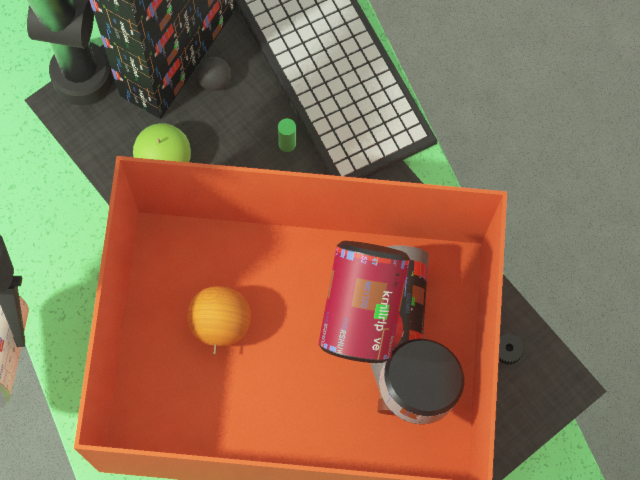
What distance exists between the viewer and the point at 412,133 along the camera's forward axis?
1.537 metres

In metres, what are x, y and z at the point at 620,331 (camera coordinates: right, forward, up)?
(0.542, 2.402, -0.165)

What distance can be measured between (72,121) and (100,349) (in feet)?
1.086

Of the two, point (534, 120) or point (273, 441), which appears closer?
point (273, 441)

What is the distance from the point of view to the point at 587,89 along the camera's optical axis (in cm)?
254.4

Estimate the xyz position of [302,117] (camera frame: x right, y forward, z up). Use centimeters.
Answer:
(-2.0, 154.4, 14.2)

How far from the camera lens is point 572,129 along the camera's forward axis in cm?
251.9

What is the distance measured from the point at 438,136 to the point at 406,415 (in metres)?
1.211

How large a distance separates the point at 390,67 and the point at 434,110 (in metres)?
0.972

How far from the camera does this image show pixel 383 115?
154.3cm

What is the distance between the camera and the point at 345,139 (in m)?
1.533

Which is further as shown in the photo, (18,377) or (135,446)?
(18,377)

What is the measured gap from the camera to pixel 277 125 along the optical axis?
1556 mm

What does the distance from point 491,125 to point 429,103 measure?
0.409 ft

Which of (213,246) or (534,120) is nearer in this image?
(213,246)

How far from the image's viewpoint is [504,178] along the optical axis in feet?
8.159

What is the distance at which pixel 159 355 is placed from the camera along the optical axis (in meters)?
1.468
